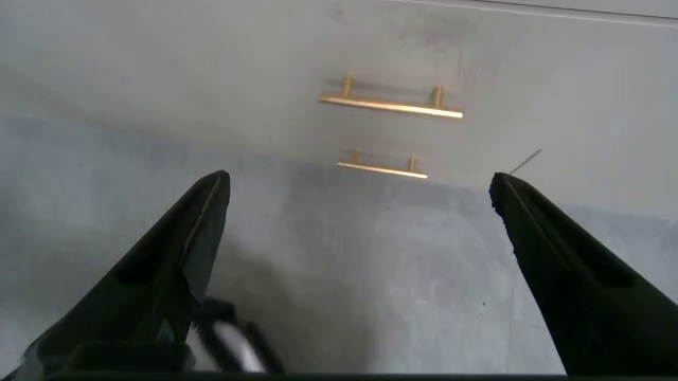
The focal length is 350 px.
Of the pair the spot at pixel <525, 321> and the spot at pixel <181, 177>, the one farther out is the spot at pixel <181, 177>.
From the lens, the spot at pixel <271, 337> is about 72.4 centimetres away.
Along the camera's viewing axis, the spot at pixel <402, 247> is 72.0 centimetres out.
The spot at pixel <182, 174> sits 82.7 centimetres from the camera.
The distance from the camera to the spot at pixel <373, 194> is 75.5 centimetres.
